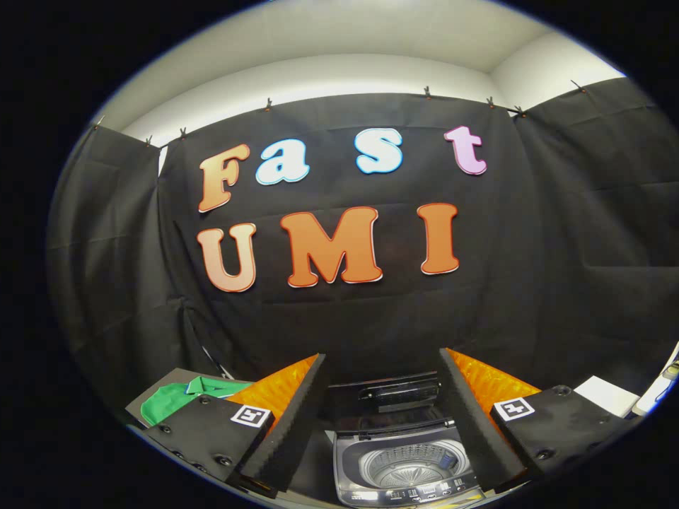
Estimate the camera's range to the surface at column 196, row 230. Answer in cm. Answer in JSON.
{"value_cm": 88.9}
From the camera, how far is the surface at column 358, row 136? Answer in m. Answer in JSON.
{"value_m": 0.838}
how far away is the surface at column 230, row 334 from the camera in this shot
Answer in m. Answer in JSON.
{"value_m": 0.965}
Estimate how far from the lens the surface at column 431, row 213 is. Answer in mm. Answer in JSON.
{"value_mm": 838}
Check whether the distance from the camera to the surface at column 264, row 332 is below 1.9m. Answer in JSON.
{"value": true}
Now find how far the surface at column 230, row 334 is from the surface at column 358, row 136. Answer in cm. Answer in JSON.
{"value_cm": 118.9}
